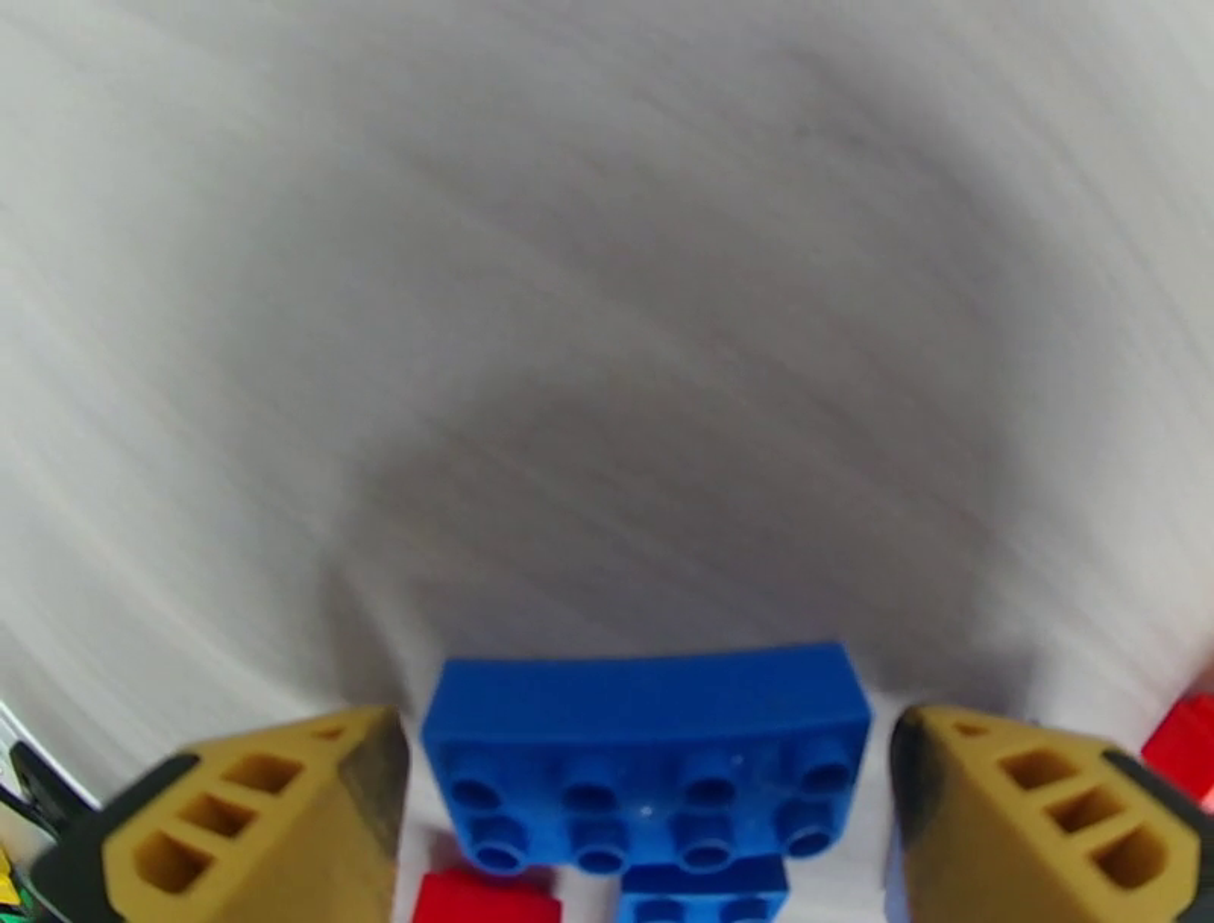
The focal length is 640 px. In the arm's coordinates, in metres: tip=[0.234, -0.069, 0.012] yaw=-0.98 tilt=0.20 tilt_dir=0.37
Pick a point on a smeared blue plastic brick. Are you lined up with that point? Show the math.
Smeared blue plastic brick: pixel (697, 764)
Spot straight below the gripper: (651, 751)
Error right in the image ~ 0.004 m
Error up in the image ~ 0.010 m (measured in the arm's xy plane; from this camera angle, the point appears below the landing spot)
Image right, in the arm's axes = (cos(yaw), sin(yaw)) = (cos(-0.98), sin(-0.98)) = (0.557, -0.830)
Image up, in the arm's axes = (-sin(yaw), cos(yaw)) = (0.830, 0.557)
Move = error right * image right + error up * image up = 0.004 * (0.557, -0.830) + 0.010 * (0.830, 0.557) = (0.011, 0.002) m
Target = tip + move = (0.234, -0.069) + (0.011, 0.002) = (0.245, -0.067) m
Length of the move = sqrt(0.011**2 + 0.002**2) = 0.011 m
Lined up (within 0.02 m)? 0.011 < 0.02, so yes
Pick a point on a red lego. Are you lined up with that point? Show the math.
Red lego: pixel (452, 896)
Spot straight below the gripper: (651, 751)
Error right in the image ~ -0.041 m
Error up in the image ~ -0.051 m
Image right, in the arm's axes = (cos(yaw), sin(yaw)) = (cos(-0.98), sin(-0.98)) = (0.557, -0.830)
Image up, in the arm's axes = (-sin(yaw), cos(yaw)) = (0.830, 0.557)
Move = error right * image right + error up * image up = -0.041 * (0.557, -0.830) + (-0.051) * (0.830, 0.557) = (-0.065, 0.006) m
Target = tip + move = (0.234, -0.069) + (-0.065, 0.006) = (0.169, -0.063) m
Length of the move = sqrt((-0.065)**2 + 0.006**2) = 0.065 m
Lined up (within 0.02 m)? 0.065 >= 0.02, so no
